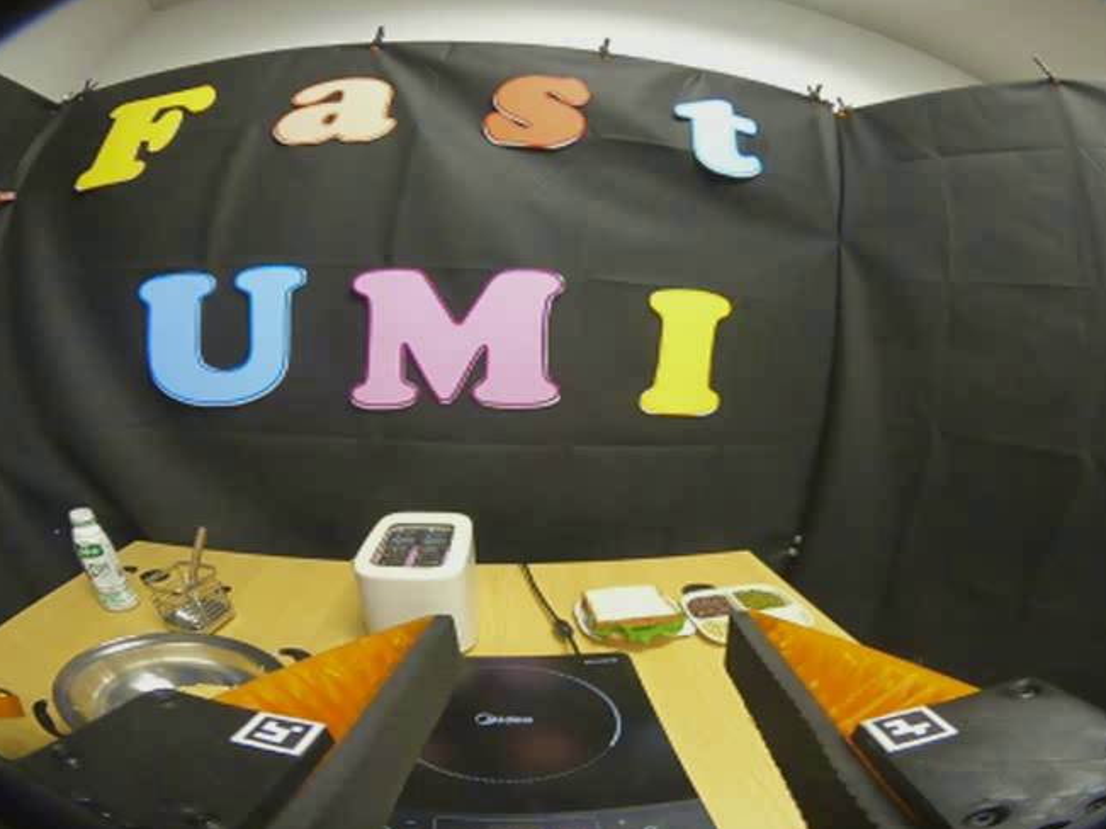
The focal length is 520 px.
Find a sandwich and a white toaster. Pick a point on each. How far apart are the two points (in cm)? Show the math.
Sandwich: at (629, 614), depth ≈ 60.5 cm
White toaster: at (418, 551), depth ≈ 58.9 cm
Difference across the image ≈ 27.2 cm
Depth difference = 60.5 - 58.9 = 1.6 cm
Total distance = √(difference across the image² + depth difference²) = √(27.2² + 1.6²) = 27.2 cm
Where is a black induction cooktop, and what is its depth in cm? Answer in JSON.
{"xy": [546, 783], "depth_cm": 31.3}
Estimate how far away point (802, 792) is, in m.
0.071
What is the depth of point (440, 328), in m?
0.773
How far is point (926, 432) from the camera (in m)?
0.747
